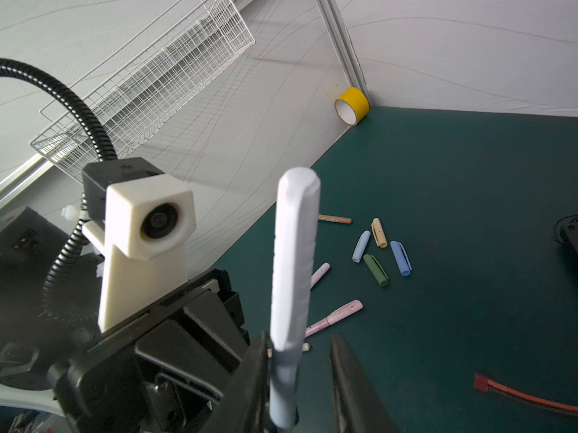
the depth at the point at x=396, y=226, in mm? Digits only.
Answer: 424
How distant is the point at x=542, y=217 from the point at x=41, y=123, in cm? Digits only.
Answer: 82.3
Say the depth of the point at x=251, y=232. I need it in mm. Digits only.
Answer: 666
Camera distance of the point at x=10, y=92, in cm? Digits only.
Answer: 43.8
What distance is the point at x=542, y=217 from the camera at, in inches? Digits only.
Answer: 12.0
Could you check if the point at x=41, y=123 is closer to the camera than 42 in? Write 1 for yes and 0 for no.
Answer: 1
